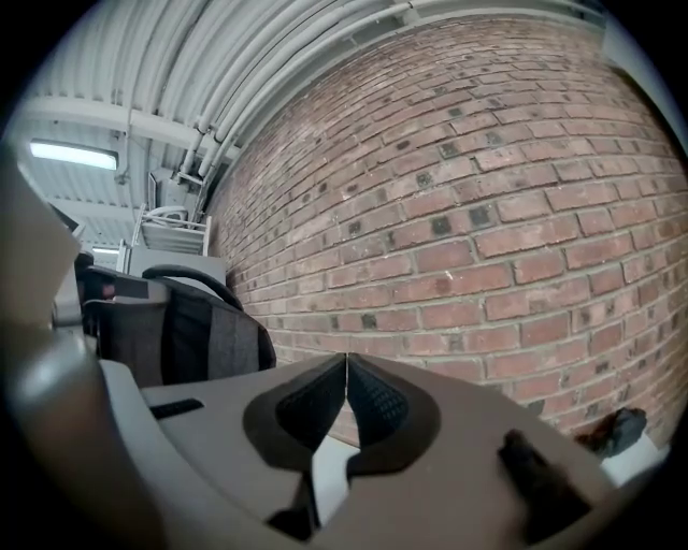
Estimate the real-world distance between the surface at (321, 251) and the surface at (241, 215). 76.3 cm
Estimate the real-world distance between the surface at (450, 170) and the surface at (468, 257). 19.5 cm
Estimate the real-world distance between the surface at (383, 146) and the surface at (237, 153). 181.8 cm
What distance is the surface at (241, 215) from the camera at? 86.2 cm
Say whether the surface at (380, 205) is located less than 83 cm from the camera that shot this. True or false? True
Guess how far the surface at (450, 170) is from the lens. 28.1 cm
